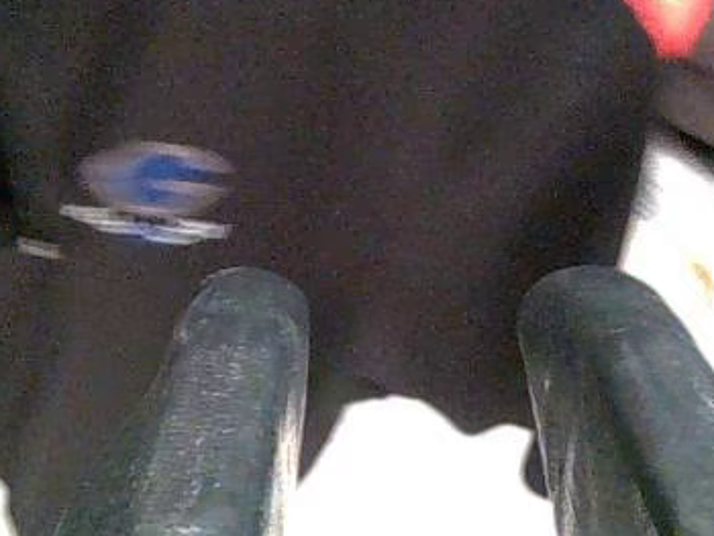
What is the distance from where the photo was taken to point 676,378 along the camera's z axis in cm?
6.9

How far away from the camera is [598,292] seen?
0.086 m

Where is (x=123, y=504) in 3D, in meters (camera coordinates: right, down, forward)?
(-0.016, 0.017, 0.058)

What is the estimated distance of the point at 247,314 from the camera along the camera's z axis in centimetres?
8.2

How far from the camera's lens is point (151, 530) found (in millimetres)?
56

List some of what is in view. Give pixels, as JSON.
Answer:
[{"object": "blue logo", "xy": [151, 180]}]

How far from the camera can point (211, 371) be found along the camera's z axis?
0.225 feet

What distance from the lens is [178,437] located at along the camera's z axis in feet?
0.203

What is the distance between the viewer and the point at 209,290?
88 mm

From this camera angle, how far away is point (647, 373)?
0.232ft
